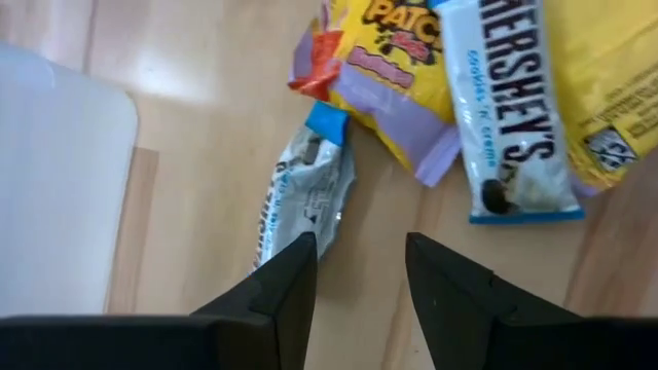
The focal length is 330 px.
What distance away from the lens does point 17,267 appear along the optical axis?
0.149 meters

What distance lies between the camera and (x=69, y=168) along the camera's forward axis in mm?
155

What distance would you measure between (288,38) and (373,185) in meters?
0.078

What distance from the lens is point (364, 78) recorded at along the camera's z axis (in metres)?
0.119

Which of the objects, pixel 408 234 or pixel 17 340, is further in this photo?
pixel 408 234

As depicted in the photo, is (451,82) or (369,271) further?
(369,271)

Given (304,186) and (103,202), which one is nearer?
(304,186)

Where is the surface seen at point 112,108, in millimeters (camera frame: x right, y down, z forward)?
(-113, -41, 171)

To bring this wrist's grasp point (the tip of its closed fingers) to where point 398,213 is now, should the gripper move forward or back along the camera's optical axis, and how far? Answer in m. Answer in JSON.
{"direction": "forward", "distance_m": 0.026}

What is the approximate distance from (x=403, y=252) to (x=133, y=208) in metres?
0.153

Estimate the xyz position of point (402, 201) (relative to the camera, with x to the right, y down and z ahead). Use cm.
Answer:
(2.9, 0.6, 13.5)

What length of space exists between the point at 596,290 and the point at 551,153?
0.053m

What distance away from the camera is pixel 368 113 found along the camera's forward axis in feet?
0.404

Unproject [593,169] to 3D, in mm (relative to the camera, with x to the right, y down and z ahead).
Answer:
(79, -6, 100)

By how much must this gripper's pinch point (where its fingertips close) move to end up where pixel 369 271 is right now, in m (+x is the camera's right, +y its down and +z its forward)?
(0.006, 0.016, 0.030)

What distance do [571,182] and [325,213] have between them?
8.7cm

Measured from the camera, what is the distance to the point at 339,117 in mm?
125

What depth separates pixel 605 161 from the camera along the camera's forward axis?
9.8cm

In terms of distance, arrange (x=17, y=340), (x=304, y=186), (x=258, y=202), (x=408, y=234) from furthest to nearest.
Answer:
(x=258, y=202), (x=304, y=186), (x=408, y=234), (x=17, y=340)

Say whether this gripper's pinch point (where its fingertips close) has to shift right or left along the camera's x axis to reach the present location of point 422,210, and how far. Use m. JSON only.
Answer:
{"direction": "right", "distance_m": 0.026}

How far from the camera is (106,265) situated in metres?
0.196

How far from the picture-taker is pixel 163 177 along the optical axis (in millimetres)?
180

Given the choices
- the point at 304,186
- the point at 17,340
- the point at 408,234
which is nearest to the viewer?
the point at 17,340

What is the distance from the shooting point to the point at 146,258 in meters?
0.186

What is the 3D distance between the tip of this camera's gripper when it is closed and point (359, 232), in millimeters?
32

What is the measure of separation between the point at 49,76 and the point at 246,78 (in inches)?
3.20

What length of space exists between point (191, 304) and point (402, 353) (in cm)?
11.0
